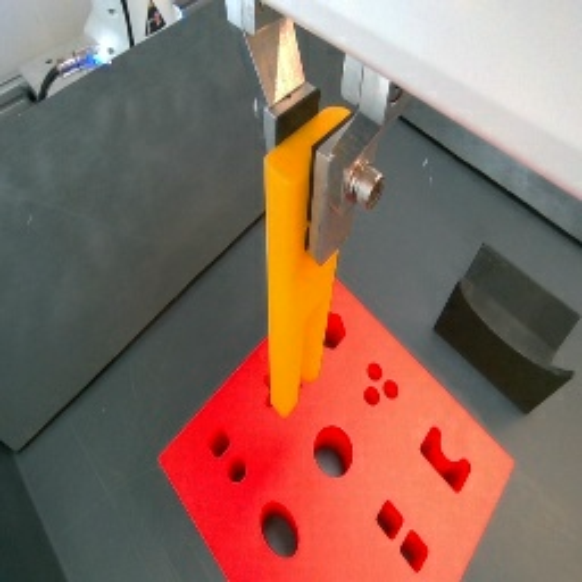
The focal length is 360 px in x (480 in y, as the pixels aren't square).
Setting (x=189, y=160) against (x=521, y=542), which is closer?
(x=521, y=542)

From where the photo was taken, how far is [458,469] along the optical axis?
0.328 metres

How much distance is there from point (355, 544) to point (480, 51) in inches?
11.62

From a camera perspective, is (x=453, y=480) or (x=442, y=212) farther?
(x=442, y=212)

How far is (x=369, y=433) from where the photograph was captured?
0.330 m

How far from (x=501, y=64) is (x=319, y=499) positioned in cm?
29.3

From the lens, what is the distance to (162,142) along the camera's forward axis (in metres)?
0.420

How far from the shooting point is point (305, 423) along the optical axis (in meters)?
0.334

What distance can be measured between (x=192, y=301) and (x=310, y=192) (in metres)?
0.343

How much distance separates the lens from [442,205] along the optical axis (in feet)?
1.721

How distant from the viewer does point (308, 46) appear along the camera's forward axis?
20.27 inches

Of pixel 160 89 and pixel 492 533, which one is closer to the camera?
pixel 492 533

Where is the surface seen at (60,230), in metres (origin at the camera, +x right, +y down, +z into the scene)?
(-0.234, -0.049, 0.369)

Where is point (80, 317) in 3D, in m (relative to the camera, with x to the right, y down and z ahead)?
(-0.222, 0.019, 0.385)

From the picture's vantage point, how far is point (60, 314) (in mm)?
374

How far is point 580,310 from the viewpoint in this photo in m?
0.450

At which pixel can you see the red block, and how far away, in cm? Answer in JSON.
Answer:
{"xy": [342, 505], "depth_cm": 30.4}

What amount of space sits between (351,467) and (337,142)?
25.5 centimetres
